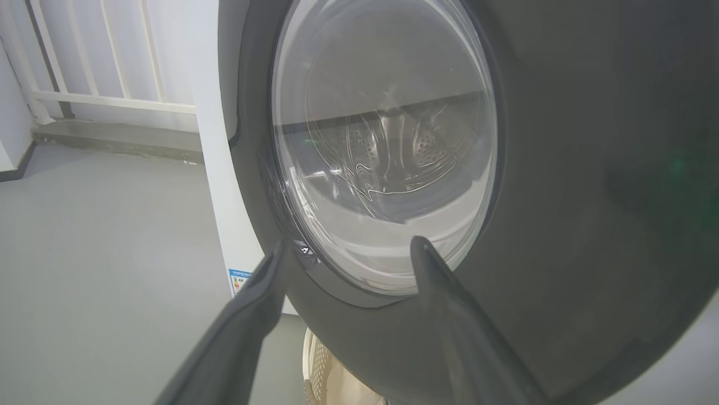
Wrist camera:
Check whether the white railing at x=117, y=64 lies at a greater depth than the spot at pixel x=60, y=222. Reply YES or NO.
YES
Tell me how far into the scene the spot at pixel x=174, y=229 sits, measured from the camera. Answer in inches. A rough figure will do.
Somewhere near 33in.
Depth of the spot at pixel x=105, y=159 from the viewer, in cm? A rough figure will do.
Close to 119cm.
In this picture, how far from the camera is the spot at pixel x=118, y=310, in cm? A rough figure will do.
Looks like 58cm.
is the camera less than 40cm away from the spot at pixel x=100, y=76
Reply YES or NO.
NO
